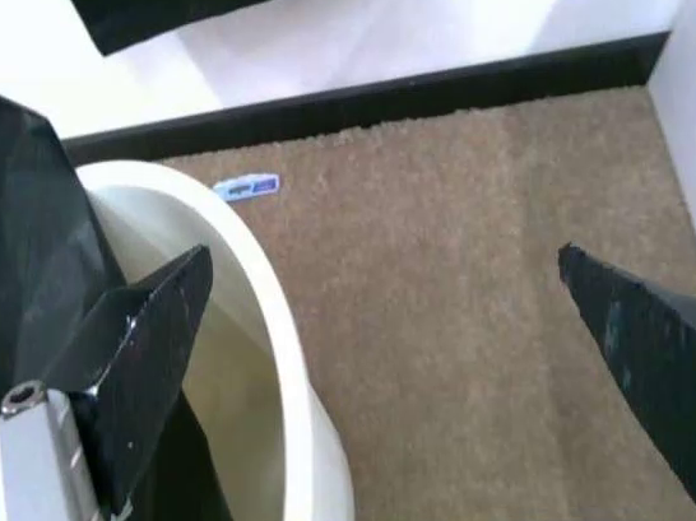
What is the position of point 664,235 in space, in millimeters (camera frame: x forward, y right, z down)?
(423, 323, -20)

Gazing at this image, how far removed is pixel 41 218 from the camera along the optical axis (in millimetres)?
222

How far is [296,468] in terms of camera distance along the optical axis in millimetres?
160

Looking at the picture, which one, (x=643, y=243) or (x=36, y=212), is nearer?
(x=36, y=212)

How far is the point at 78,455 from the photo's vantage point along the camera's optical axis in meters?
0.066

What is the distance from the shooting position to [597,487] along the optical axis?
37.3 cm

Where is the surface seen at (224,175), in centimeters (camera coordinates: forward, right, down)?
(53.8, -16.2, -8.4)

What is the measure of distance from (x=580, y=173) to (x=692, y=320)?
0.424 m

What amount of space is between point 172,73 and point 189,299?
431 millimetres

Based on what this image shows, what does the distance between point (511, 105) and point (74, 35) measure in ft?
1.603

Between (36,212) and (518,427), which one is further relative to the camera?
(518,427)

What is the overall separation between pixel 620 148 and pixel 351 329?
1.085 ft

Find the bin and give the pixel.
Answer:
(272, 312)

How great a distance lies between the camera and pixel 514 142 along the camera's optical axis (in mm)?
476

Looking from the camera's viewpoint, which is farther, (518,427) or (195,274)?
(518,427)

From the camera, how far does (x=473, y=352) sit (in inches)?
16.84

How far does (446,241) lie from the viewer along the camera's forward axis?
465mm

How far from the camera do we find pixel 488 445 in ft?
1.313
